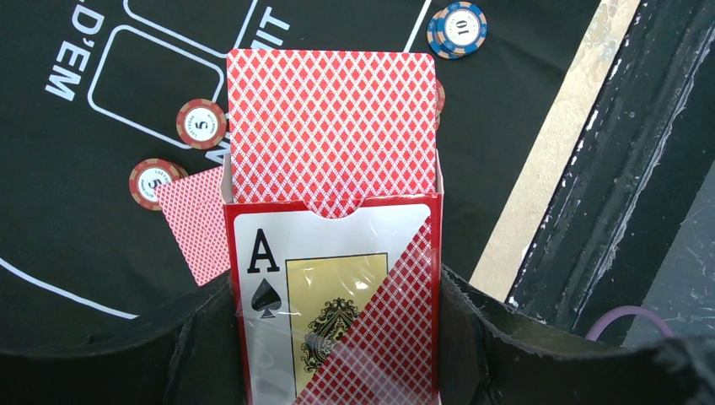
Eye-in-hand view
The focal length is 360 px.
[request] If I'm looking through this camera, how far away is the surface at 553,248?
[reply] 0.310 metres
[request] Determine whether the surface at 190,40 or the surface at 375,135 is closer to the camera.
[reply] The surface at 375,135
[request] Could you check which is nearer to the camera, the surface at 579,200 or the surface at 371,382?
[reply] The surface at 371,382
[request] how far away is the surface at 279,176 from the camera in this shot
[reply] 0.108 metres
